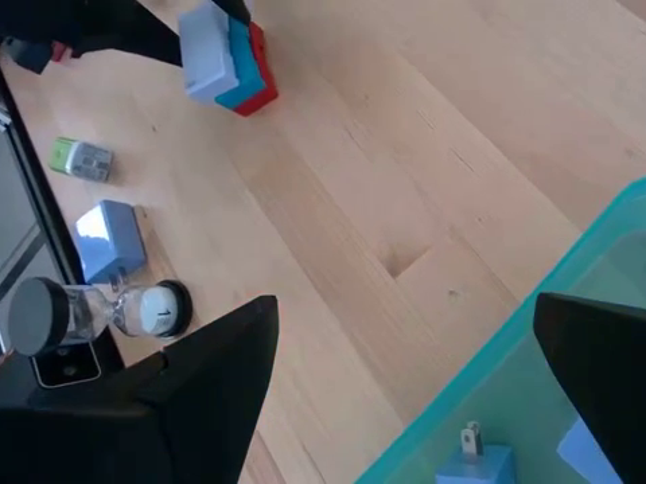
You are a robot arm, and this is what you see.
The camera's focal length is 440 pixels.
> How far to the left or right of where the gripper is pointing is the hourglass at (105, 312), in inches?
Left 7.3 in
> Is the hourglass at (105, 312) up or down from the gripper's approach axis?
Down
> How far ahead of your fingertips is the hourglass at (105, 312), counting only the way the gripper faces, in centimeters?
Approximately 15.6 cm
